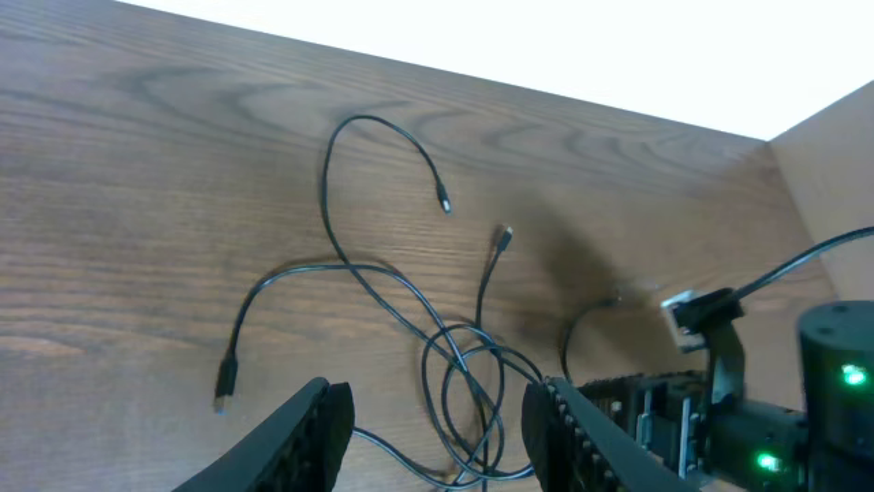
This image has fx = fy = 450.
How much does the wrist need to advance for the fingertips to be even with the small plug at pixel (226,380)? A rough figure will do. 20 cm along the approach axis.
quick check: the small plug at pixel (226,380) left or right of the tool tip Hmm, left.
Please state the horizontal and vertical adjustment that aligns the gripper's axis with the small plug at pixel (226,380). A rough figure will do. You'd move 17 cm to the left and 18 cm down.
